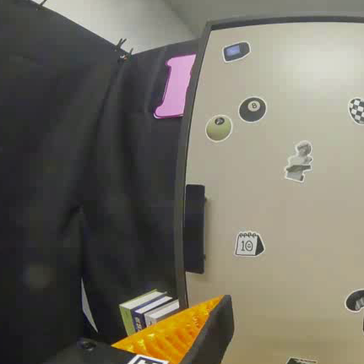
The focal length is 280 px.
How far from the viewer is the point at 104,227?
1161 millimetres

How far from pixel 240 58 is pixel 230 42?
0.05m

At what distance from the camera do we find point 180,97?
1087 millimetres

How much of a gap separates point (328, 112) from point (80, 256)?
115.5cm

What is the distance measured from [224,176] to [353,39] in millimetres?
333

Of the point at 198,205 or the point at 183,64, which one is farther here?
the point at 183,64

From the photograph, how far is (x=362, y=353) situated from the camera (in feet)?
0.94

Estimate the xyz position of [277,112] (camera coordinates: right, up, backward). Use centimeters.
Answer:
(13.5, 11.9, -38.2)

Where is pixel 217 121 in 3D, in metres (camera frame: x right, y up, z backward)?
(0.051, 0.109, -0.428)

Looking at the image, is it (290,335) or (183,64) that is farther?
(183,64)

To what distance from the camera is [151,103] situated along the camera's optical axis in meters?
1.17

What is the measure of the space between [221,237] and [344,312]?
0.742ft

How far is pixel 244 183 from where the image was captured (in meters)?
0.40

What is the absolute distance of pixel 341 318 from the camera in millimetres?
311

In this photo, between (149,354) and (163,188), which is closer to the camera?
(149,354)

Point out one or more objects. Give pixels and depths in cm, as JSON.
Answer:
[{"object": "dark vertical handle", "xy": [194, 228], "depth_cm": 41.1}]

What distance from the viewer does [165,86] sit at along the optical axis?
114.6 cm

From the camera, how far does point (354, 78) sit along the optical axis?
0.33 m
